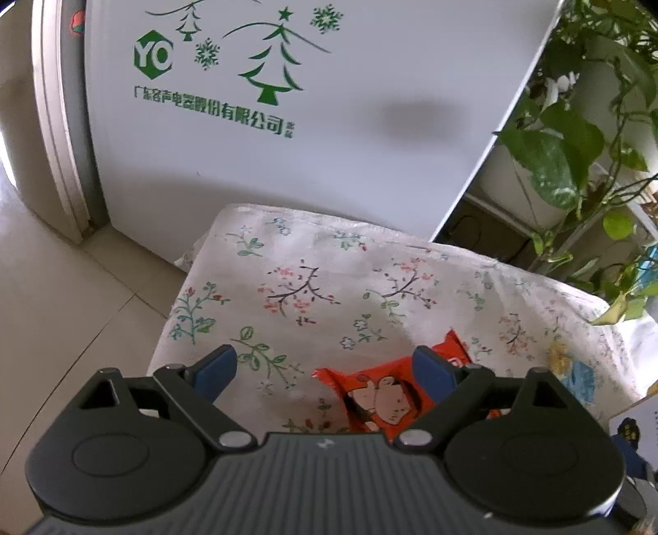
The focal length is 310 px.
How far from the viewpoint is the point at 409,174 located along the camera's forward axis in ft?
0.774

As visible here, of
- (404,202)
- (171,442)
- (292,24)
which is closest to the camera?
(171,442)

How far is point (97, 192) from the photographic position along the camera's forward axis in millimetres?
448

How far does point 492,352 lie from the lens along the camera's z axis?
0.704 ft

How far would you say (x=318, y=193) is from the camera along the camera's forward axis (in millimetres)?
280

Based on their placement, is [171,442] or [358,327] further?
[358,327]

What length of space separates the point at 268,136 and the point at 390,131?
111mm

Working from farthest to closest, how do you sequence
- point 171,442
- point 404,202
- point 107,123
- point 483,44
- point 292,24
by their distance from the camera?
point 107,123 > point 404,202 > point 292,24 > point 483,44 > point 171,442

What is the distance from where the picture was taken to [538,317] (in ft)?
0.855

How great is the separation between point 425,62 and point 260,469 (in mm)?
236

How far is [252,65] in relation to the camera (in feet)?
0.688

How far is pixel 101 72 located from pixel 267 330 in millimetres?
408

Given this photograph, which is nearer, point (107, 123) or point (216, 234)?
point (216, 234)

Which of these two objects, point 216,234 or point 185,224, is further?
point 185,224

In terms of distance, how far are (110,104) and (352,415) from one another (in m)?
0.451

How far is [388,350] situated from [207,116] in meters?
0.270

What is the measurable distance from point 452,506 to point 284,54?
0.273 m

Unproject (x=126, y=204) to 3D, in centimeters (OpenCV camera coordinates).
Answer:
(-33.3, -12.0, 42.4)

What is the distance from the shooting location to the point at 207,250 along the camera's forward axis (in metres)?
0.212

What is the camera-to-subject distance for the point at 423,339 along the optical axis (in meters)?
0.207

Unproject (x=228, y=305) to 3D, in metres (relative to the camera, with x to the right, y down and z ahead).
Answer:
(-0.061, 0.018, 0.184)

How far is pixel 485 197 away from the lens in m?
0.499

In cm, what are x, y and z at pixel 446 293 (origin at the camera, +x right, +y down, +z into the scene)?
(10.2, 1.4, 24.6)
